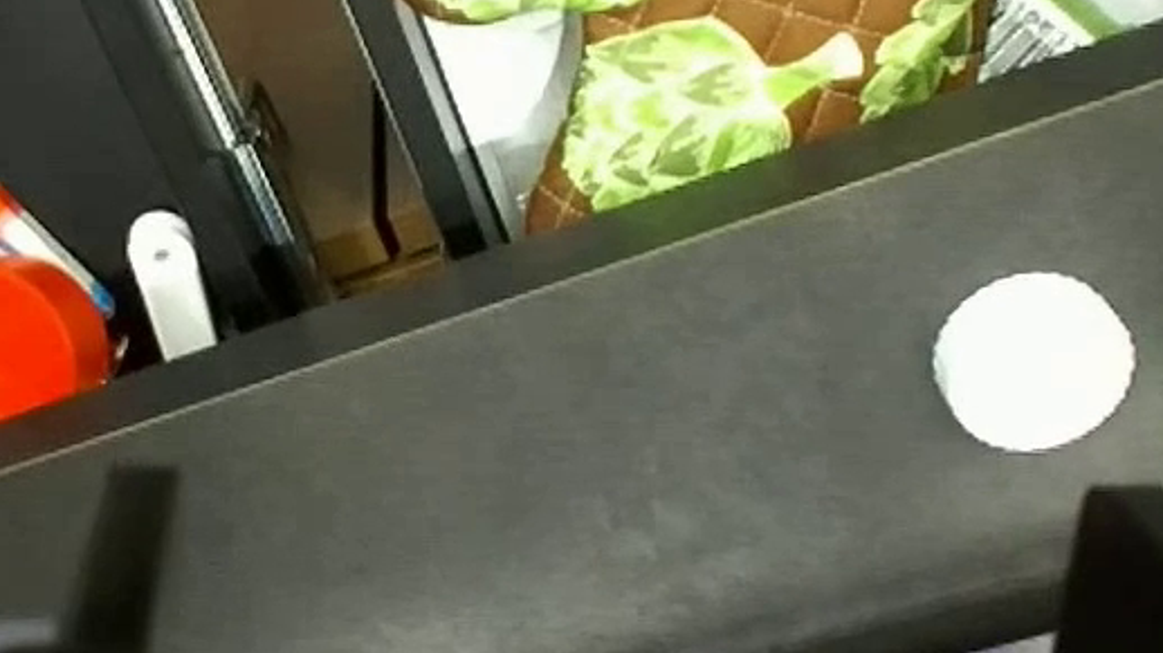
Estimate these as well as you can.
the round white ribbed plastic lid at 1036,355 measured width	5cm.
